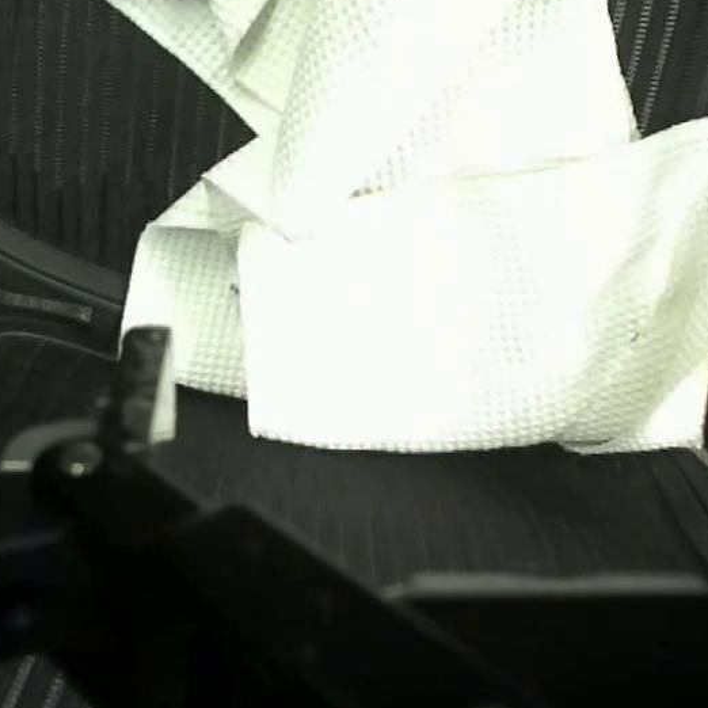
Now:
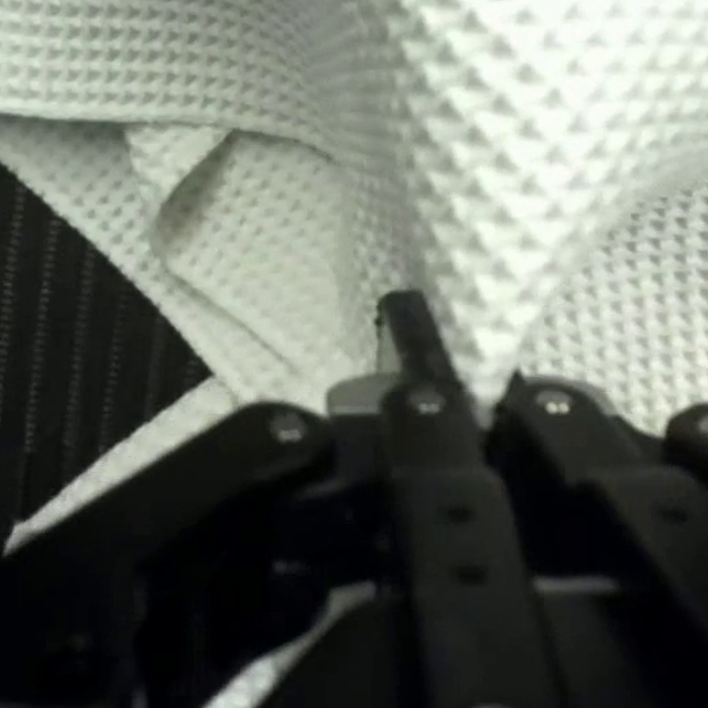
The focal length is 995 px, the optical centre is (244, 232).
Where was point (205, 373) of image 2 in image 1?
[253, 135]
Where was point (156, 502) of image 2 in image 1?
on the gripper
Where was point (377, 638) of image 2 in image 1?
on the gripper
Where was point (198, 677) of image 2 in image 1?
on the gripper
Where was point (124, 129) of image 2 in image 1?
out of view
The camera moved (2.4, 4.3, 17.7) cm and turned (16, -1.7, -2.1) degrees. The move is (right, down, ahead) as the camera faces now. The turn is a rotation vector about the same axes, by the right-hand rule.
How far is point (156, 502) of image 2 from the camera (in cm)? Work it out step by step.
Same point in image 1: it moves with the camera, so can't triangulate
Depth by eye ≈ 10.6 cm
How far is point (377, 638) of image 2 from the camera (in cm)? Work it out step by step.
Same point in image 1: it moves with the camera, so can't triangulate
Depth by eye ≈ 8.9 cm
